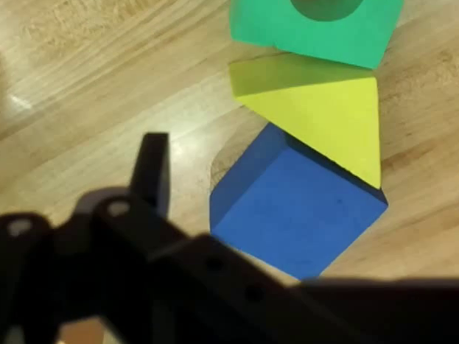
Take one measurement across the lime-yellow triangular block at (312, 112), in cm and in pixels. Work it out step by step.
Physical size ≈ 4.5 cm
Opposite edges: (296, 139), (344, 65)
Apparent size = √((344 - 296)² + (139 - 65)²) = 88 px
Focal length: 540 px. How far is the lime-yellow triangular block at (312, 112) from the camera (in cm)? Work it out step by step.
Depth = focal length × physical size / apparent size = 540 × 4.5 / 88 = 27.6 cm
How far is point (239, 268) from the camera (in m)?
0.089
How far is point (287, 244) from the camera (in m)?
0.319
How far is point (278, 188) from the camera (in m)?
0.299
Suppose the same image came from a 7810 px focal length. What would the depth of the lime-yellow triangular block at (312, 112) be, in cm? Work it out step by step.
Depth = focal length × physical size / apparent size = 7810 × 4.5 / 88 = 399.4 cm
